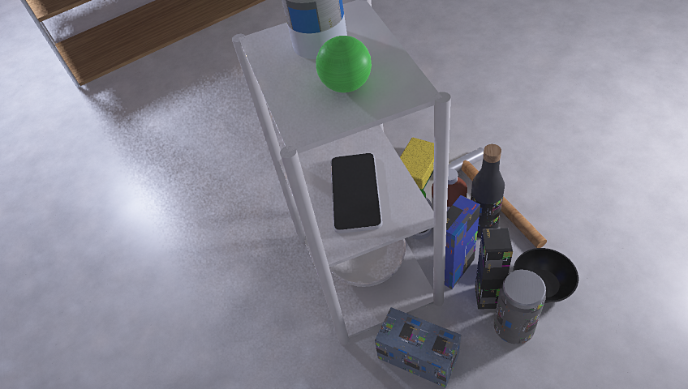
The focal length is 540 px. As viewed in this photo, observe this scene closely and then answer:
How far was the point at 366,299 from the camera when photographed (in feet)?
3.442

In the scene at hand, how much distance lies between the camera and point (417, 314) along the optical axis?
3.364 feet

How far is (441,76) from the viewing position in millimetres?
1445

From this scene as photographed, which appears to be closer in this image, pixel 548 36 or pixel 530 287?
pixel 530 287

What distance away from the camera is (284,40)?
0.758 m

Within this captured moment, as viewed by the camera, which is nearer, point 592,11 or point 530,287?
point 530,287

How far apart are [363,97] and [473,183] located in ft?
1.424

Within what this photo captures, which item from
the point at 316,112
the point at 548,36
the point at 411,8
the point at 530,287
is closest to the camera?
the point at 316,112

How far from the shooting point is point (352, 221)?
0.848 m

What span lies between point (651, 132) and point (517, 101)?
0.304 meters

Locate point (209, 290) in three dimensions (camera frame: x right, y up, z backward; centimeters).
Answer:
(-27.5, -19.7, -111.6)

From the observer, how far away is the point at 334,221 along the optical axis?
852 millimetres

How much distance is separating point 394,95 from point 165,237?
0.758 metres

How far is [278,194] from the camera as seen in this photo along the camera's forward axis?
1257 mm

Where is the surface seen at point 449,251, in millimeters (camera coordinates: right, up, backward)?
(186, -100, -954)

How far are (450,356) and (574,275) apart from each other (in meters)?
0.299

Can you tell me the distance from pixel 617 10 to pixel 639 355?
102.8cm

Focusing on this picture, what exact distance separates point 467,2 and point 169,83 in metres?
0.918

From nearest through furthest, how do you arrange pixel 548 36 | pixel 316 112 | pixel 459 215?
pixel 316 112
pixel 459 215
pixel 548 36

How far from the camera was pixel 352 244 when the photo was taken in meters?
0.831

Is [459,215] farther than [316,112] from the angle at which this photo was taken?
Yes

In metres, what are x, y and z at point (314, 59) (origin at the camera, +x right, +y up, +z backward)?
(-0.039, 0.179, -0.722)

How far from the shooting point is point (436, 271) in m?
0.936
